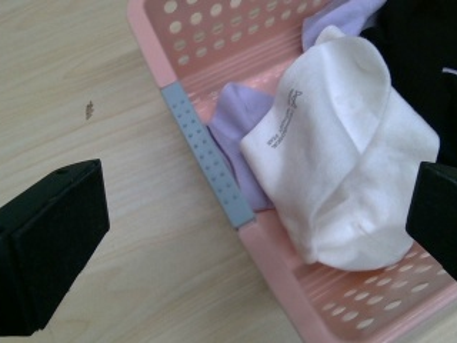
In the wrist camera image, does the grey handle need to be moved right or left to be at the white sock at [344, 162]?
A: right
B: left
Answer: A: right
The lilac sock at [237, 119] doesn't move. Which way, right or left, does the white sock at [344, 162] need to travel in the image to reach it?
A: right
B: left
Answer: B: left
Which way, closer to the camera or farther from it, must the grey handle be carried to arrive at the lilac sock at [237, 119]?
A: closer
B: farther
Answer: B: farther
